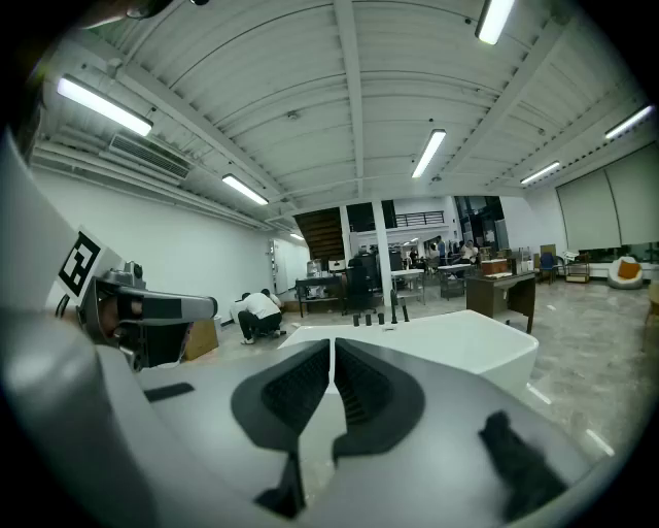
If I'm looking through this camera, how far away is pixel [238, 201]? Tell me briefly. Around 3.44 m.
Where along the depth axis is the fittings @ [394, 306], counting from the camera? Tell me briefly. Roughly 1.17 m.
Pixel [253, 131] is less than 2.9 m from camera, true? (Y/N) Y
